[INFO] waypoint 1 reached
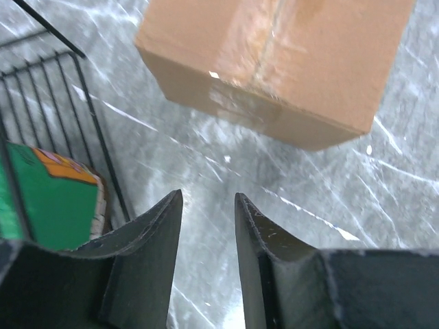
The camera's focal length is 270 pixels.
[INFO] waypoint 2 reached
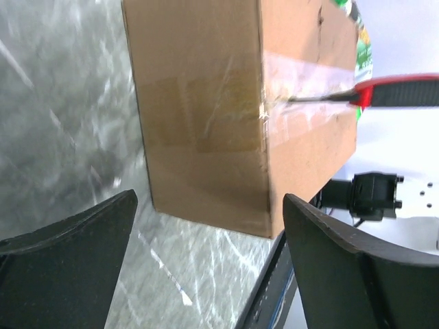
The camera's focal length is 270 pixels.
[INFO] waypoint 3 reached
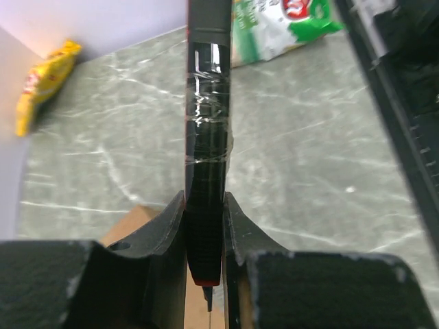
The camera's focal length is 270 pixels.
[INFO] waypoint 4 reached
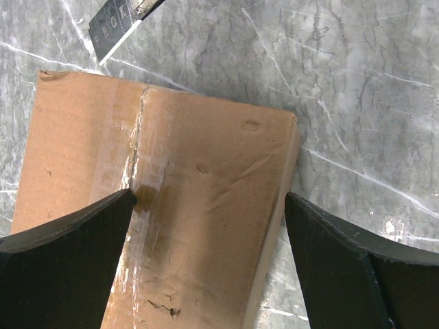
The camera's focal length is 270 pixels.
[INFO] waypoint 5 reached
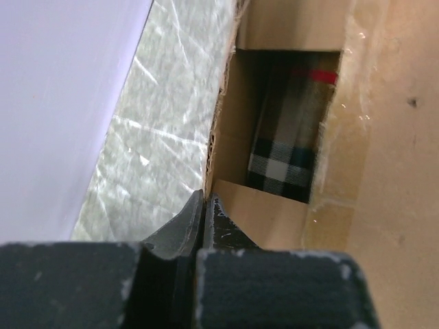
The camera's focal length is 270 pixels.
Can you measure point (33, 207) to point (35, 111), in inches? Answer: Approximately 5.8 in.
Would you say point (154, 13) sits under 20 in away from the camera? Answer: yes
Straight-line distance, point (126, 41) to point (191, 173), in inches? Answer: Approximately 8.6 in.
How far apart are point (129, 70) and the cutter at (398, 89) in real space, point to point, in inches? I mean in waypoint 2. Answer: Close to 6.9 in.
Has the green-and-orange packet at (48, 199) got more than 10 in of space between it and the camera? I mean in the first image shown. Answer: no
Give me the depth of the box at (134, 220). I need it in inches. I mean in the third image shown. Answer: It's 14.1 in away.
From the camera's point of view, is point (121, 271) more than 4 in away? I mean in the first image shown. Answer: no
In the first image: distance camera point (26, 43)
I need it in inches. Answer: Estimated at 11.0 in.
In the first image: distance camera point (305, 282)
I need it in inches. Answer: It's roughly 1.5 in from the lens.
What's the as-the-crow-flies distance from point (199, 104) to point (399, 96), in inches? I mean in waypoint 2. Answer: Close to 4.6 in.
